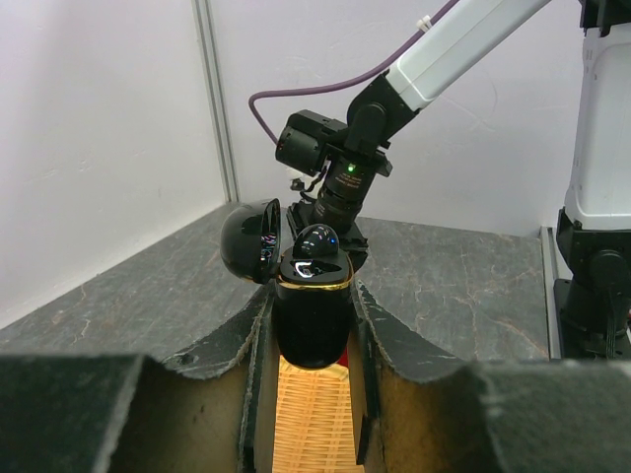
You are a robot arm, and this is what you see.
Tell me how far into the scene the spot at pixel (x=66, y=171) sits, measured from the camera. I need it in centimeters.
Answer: The camera is 64.2 cm from the spot at pixel (x=66, y=171).
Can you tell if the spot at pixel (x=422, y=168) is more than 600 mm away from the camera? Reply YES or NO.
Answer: YES
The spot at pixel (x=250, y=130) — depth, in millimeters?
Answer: The spot at pixel (x=250, y=130) sits about 928 mm away.
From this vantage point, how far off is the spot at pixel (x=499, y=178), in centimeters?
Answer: 73.7 cm or so.
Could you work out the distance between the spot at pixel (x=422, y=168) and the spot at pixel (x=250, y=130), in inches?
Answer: Straight line: 16.4 in.
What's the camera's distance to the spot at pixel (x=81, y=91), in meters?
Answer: That's 0.644 m.
